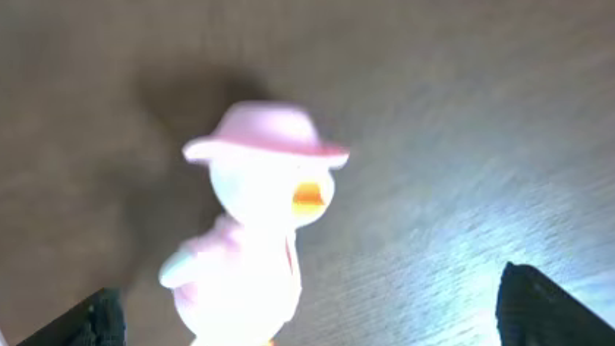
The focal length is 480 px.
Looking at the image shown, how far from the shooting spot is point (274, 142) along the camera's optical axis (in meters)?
0.176

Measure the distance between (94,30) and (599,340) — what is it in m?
0.209

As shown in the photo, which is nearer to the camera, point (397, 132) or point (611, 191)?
point (397, 132)

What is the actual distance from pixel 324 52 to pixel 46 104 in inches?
5.07

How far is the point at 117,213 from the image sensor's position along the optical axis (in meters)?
0.219

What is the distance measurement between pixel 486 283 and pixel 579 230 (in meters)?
0.059

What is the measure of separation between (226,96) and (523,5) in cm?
15.4

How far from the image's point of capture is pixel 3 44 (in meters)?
0.197

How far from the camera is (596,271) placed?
27.1cm

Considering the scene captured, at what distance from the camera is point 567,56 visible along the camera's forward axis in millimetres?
245

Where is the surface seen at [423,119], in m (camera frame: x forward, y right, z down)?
(0.237, 0.057, -0.027)

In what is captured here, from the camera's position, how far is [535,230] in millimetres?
259

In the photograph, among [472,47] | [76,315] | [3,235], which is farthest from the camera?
[472,47]

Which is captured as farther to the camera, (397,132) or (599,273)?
(599,273)

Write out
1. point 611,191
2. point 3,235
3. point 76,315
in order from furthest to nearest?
point 611,191 > point 3,235 > point 76,315

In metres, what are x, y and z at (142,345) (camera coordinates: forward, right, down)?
(0.233, -0.080, 0.083)

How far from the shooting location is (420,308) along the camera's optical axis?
0.839 feet

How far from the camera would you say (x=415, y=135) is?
0.238 m

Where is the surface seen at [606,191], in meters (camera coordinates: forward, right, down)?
(0.263, 0.161, 0.009)

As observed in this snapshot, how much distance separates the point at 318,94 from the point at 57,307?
15.9cm

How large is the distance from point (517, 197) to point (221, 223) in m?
0.157

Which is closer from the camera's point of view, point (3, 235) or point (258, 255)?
point (258, 255)

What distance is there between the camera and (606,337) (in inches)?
2.66
